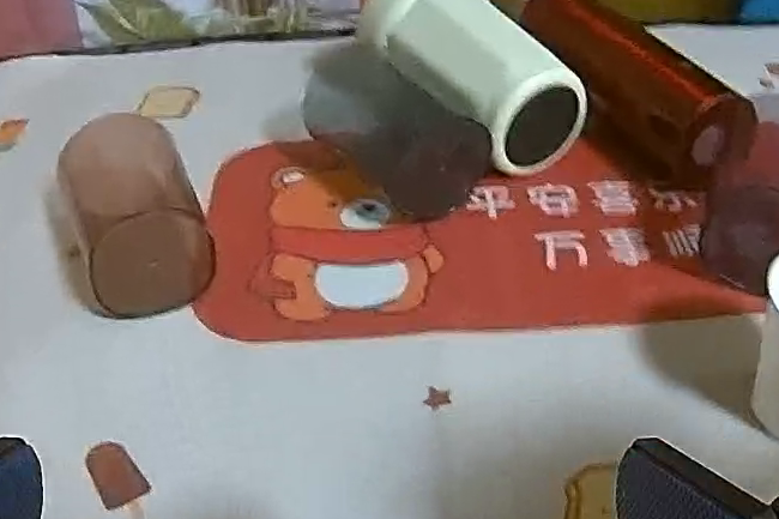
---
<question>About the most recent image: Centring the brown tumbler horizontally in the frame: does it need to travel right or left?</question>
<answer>right</answer>
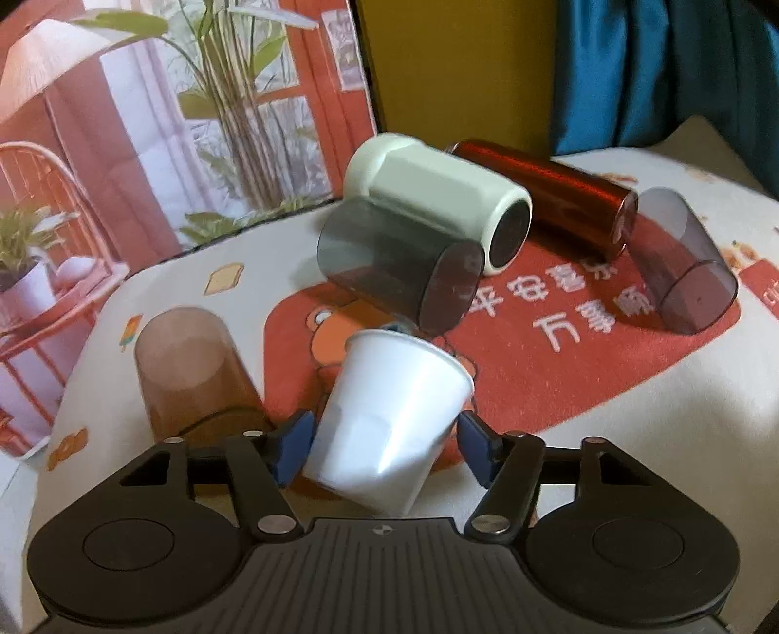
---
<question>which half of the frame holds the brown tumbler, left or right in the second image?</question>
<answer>right</answer>
